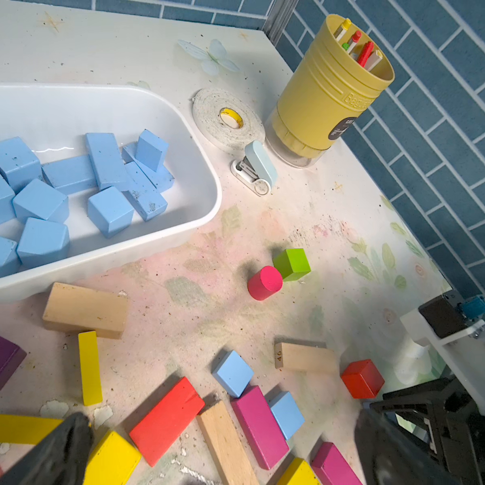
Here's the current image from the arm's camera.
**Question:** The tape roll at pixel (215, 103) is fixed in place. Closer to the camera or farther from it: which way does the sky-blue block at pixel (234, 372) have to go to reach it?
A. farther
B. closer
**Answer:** A

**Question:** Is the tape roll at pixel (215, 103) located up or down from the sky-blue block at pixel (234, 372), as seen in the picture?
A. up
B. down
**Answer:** A

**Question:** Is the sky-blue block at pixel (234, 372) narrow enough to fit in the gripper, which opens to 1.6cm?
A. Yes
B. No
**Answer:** B

